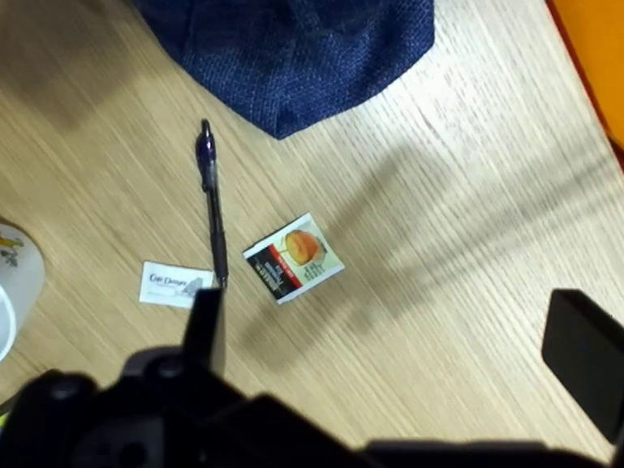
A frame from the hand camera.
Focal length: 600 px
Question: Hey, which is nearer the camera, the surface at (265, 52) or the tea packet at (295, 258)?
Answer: the surface at (265, 52)

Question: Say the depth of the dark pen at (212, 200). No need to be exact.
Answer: 46 centimetres

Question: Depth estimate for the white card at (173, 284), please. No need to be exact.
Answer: 49 centimetres

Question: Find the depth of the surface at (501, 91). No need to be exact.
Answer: 45 centimetres

